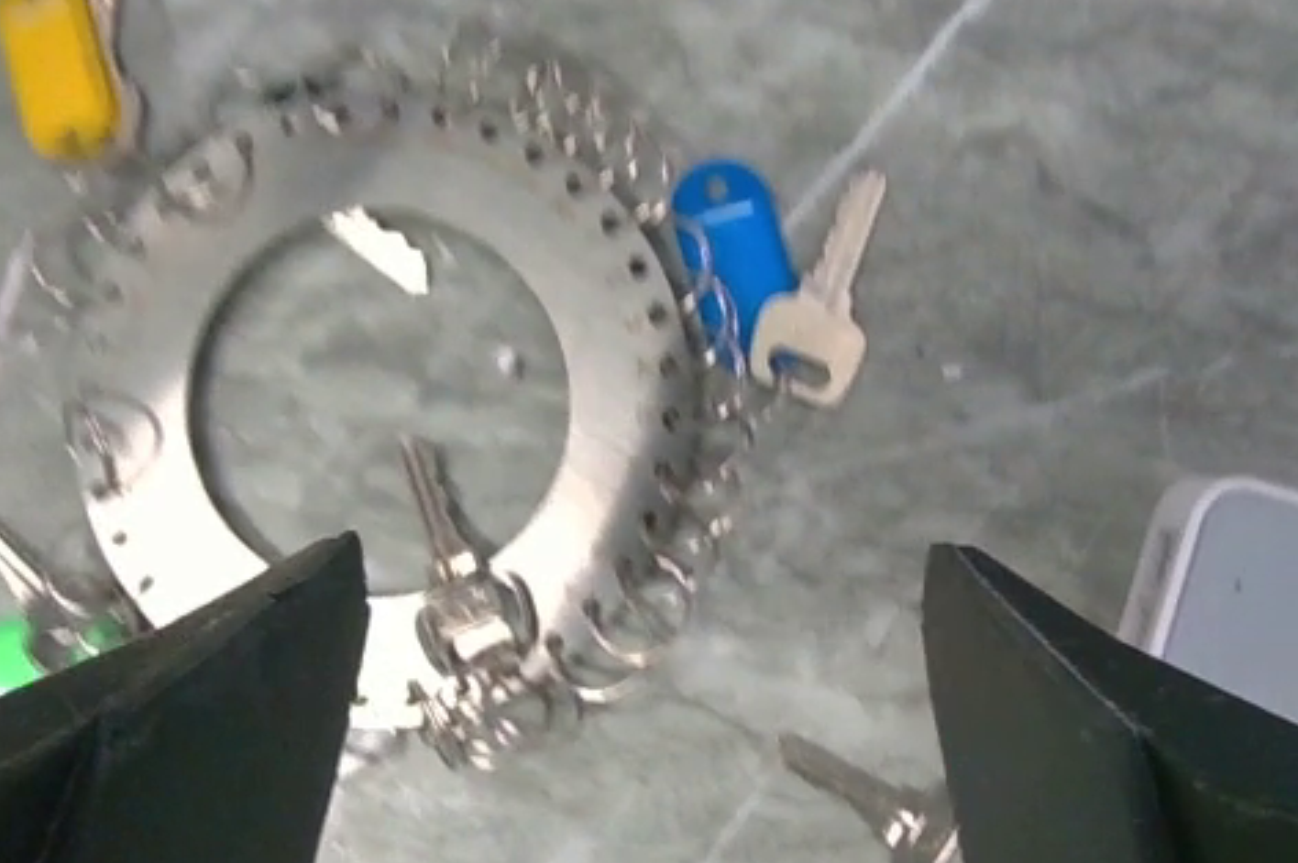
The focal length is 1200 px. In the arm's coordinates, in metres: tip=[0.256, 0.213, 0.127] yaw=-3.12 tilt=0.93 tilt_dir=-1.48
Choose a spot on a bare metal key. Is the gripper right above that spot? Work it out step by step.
Bare metal key: at (895, 809)
Spot straight below the gripper: (713, 531)
Gap right in the picture ≈ 0.040 m
Gap up in the picture ≈ -0.061 m
Picture right, in the arm's axes = (cos(yaw), sin(yaw)) = (cos(-3.12), sin(-3.12)) = (-1.000, -0.022)
Picture up, in the arm's axes = (-sin(yaw), cos(yaw)) = (0.022, -1.000)
Move = gap right × picture right + gap up × picture up = 0.040 × (-1.000, -0.022) + (-0.061) × (0.022, -1.000) = (-0.041, 0.060) m
Target = tip + move = (0.256, 0.213) + (-0.041, 0.060) = (0.215, 0.273) m
Length of the move = √((-0.041)² + 0.060²) = 0.073 m
Lined up (within 0.02 m)? 0.073 ≥ 0.02, so no
